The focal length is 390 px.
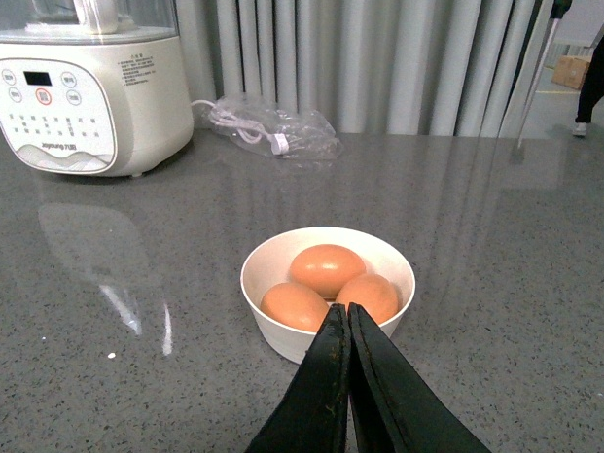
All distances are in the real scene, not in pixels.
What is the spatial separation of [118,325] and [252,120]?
0.428 meters

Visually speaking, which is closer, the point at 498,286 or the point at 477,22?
the point at 498,286

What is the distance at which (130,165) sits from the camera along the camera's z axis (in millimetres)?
491

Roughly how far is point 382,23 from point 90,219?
1.762ft

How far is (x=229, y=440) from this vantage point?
0.209 metres

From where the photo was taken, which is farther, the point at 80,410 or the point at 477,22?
the point at 477,22

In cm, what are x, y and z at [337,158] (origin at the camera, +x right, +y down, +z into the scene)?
(5.4, -10.5, 60.1)

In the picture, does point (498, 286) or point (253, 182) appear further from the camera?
point (253, 182)

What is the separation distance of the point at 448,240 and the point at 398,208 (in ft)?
0.266

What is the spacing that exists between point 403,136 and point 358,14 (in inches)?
8.59

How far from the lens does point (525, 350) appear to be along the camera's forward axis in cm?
26.4

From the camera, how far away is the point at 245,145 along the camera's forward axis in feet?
2.059

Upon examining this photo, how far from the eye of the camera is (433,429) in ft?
0.197

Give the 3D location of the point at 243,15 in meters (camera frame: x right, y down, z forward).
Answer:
(-0.092, -0.335, 0.612)

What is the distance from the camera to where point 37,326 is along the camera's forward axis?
0.284 meters

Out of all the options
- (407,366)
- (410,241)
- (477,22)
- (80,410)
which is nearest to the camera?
(407,366)

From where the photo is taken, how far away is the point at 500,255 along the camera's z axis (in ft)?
1.203

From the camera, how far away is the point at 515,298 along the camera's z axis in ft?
1.022

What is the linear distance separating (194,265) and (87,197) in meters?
0.218

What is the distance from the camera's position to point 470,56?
64.0 cm

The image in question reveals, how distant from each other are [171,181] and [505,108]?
0.574 meters

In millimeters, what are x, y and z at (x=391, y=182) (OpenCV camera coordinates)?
(120, -60, 520)

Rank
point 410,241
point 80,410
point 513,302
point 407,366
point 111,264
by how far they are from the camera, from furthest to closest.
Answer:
point 410,241
point 111,264
point 513,302
point 80,410
point 407,366
